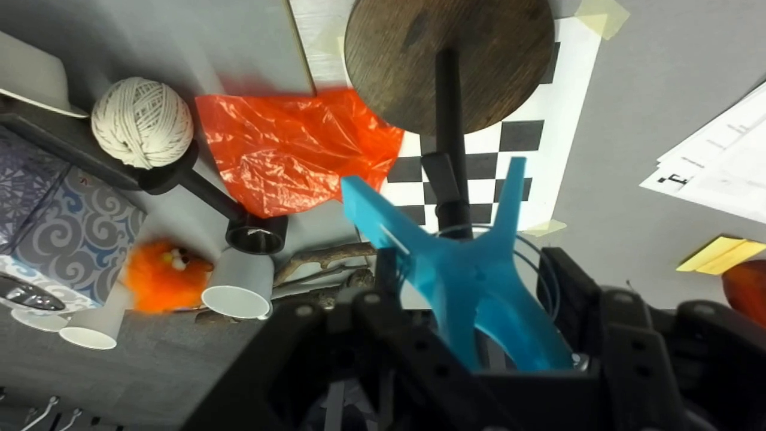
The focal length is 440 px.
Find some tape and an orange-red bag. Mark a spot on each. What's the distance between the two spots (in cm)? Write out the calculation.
Tape: pixel (546, 228), depth ~ 55.0 cm
Orange-red bag: pixel (291, 142), depth ~ 43.0 cm
Gap across the image ~ 30.7 cm
Depth gap = 55.0 - 43.0 = 12.0 cm
Straight-line distance = sqrt(gap across the image**2 + depth gap**2) = sqrt(30.7**2 + 12.0**2) = 33.0 cm
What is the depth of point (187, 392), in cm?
373.5
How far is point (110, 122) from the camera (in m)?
0.366
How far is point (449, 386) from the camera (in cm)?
8.3
